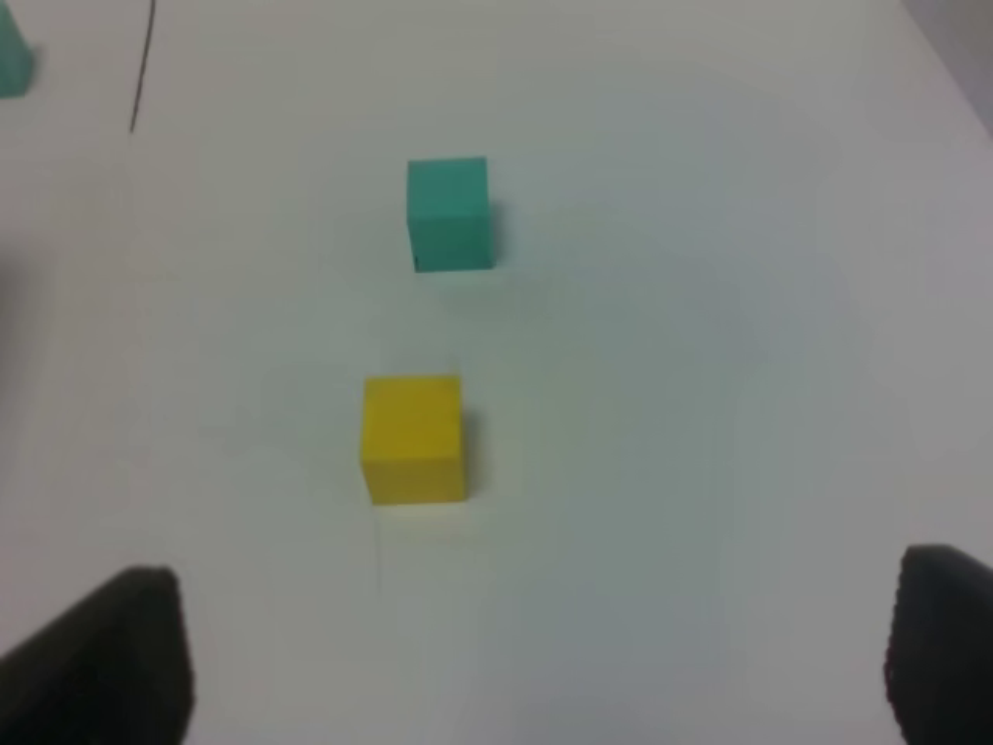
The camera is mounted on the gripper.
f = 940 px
Q1. Figure out the length of the teal cube near x=446, y=190. Answer in a sentence.
A1. The real-world length of the teal cube near x=446, y=190 comes to approximately 5.3 cm.

Q2. Is the yellow cube near x=411, y=419 more than 1.8 cm wide, edge to edge? Return a boolean.
A2. true

Q3. gripper aperture needed for the teal cube near x=446, y=190? Answer in a sentence.
A3. From the image, the width of the teal cube near x=446, y=190 is estimated at 3.7 cm.

Q4. From this vantage point, how far off is the teal cube near x=446, y=190? Answer in a sentence.
A4. The teal cube near x=446, y=190 has a depth from the camera of 43.9 cm.

